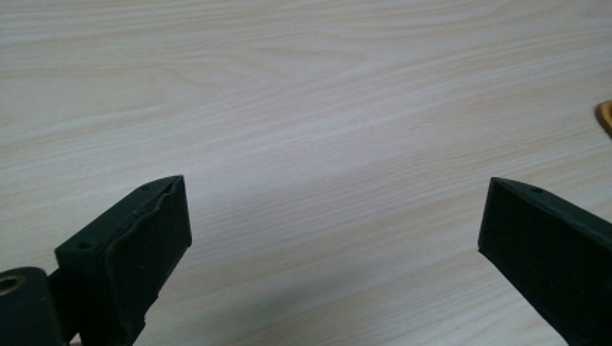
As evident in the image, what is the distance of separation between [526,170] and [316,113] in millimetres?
127

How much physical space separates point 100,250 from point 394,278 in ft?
0.409

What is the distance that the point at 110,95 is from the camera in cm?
17.0

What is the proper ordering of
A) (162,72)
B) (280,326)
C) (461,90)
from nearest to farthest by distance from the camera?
(280,326) < (162,72) < (461,90)

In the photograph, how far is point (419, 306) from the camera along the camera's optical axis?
14.2cm

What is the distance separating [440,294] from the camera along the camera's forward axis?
0.146m

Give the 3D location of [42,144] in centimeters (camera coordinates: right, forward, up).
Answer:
(-13.0, 15.4, 1.4)

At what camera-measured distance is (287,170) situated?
0.164m

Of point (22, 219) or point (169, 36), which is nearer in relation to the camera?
point (22, 219)

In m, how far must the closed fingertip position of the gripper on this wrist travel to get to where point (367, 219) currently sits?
0.051

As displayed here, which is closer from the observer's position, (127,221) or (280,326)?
(127,221)

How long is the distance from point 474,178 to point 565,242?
0.390 feet

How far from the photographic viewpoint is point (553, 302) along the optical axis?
2.65 inches

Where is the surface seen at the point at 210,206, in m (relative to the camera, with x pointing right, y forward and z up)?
(-0.046, 0.151, -0.016)

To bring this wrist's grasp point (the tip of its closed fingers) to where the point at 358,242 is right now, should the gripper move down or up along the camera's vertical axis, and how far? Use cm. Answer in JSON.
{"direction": "down", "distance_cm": 2.6}

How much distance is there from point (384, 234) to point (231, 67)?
0.428 feet

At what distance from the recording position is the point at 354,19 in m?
0.219

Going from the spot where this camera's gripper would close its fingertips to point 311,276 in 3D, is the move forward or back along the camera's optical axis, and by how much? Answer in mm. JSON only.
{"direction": "forward", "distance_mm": 29}

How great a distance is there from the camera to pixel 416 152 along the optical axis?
17.8 centimetres

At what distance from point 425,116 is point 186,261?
15.4cm

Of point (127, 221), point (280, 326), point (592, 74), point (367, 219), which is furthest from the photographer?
point (592, 74)

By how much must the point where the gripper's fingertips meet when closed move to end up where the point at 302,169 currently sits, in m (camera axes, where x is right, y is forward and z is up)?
(-0.012, 0.051, 0.009)

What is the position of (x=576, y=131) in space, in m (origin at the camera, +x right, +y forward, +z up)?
(0.175, 0.201, 0.027)

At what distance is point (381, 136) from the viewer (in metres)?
0.180

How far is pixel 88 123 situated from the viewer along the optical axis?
161 mm

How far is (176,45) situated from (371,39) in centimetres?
12.6

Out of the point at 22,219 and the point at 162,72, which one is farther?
the point at 162,72
